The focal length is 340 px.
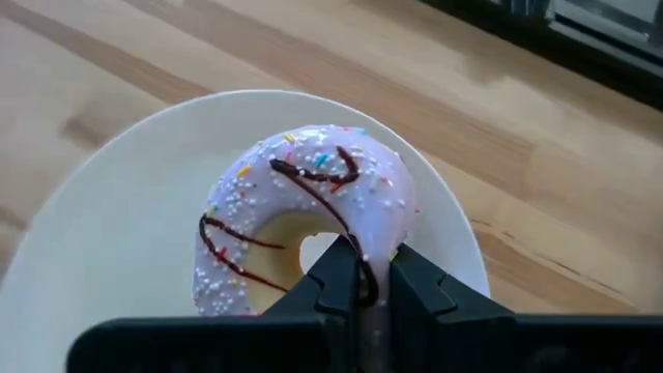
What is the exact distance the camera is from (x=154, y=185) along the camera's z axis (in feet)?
0.520

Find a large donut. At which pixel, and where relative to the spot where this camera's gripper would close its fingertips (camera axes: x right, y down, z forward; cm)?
[310,207], offset (-1.8, -1.3, -1.4)

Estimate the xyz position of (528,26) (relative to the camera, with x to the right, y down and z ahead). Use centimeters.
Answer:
(11.5, -9.7, 19.9)

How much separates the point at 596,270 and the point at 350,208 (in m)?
0.151

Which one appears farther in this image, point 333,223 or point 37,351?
point 37,351

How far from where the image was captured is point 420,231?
0.492 feet

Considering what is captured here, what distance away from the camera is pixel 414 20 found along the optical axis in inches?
8.18

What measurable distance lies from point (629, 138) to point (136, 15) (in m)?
0.296

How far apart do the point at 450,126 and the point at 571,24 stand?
0.310 ft

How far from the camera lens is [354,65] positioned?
19.5cm

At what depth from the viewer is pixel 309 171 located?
94mm

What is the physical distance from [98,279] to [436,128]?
0.592 feet

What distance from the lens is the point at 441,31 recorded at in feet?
0.676

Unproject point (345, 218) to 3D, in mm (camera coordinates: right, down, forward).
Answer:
(3, 8, 90)

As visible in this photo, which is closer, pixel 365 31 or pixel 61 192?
pixel 61 192

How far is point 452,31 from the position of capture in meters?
0.207

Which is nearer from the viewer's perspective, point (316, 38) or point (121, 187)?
point (121, 187)

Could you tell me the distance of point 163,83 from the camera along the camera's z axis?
0.184m
